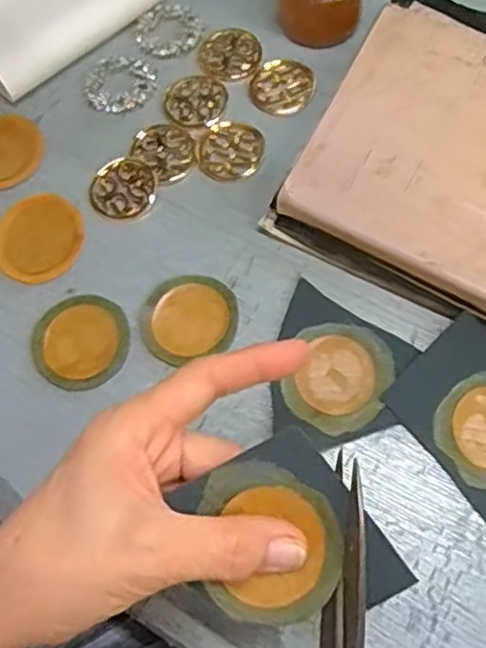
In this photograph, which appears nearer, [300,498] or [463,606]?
[300,498]

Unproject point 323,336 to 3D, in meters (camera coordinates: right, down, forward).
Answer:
(0.048, 0.007, 0.401)

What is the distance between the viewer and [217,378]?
0.957 feet

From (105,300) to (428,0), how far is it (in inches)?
11.52

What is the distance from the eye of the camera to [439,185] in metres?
0.380

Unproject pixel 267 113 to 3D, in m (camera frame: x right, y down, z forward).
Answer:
(0.017, -0.150, 0.463)

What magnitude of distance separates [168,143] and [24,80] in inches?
4.43

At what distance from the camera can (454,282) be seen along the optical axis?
368mm

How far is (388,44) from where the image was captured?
41.7 cm

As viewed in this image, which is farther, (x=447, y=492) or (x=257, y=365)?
(x=447, y=492)

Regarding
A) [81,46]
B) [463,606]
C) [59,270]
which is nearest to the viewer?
[463,606]

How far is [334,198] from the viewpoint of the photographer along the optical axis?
1.268 feet

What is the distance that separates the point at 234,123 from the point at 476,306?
0.682 feet

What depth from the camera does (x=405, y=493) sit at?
0.371 m

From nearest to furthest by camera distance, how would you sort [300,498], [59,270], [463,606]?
[300,498] → [463,606] → [59,270]

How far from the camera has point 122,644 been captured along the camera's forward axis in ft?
1.640

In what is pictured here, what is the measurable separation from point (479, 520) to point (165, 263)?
236 millimetres

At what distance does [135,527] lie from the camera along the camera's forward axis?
0.858ft

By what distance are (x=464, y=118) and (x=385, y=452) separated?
205 millimetres

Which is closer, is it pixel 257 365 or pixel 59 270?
pixel 257 365

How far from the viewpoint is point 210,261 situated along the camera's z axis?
1.400ft

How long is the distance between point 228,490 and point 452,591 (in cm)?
14.9

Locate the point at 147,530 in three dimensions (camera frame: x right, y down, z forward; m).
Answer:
(-0.035, 0.075, 0.261)
